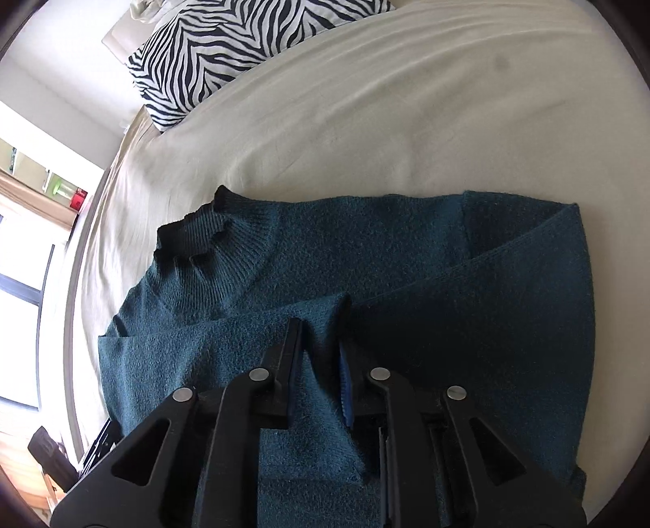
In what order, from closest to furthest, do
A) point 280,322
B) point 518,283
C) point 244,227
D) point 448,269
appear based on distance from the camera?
point 518,283 → point 448,269 → point 280,322 → point 244,227

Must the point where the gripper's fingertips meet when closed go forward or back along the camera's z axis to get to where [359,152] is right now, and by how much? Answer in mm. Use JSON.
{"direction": "forward", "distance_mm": 43}

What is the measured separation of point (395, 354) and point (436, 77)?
0.226 m

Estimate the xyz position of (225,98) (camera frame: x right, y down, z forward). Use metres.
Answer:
(-0.159, -0.274, 0.340)

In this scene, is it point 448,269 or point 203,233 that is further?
point 203,233

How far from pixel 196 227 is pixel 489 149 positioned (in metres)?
0.238

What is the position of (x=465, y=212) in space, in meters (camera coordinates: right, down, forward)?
(0.070, -0.023, 0.105)

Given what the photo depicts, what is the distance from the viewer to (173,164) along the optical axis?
0.330 meters

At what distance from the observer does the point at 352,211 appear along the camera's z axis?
0.141m

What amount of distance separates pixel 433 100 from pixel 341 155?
93 millimetres

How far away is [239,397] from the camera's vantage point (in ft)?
0.203

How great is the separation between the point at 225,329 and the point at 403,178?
0.148 metres

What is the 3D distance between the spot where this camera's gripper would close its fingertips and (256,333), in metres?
0.037

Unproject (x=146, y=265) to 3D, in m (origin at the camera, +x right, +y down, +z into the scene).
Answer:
(-0.220, 0.007, 0.266)

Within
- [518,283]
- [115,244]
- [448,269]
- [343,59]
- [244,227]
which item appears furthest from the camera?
[115,244]

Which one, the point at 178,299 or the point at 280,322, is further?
the point at 178,299

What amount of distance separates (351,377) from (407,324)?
45 millimetres

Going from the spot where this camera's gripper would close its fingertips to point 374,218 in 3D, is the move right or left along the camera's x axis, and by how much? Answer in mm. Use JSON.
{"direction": "right", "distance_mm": 29}

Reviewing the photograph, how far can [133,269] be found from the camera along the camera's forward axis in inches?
11.27

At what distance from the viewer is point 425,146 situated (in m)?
0.149

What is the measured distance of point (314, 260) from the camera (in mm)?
142

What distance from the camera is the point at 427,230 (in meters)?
0.118

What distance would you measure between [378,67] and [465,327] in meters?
0.252

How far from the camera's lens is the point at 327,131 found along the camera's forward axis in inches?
7.64

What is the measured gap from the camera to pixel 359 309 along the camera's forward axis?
11.9 centimetres

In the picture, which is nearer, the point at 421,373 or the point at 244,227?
the point at 421,373

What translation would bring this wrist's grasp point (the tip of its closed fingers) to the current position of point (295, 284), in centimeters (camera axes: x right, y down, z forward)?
(-1.4, -2.3, 1.2)
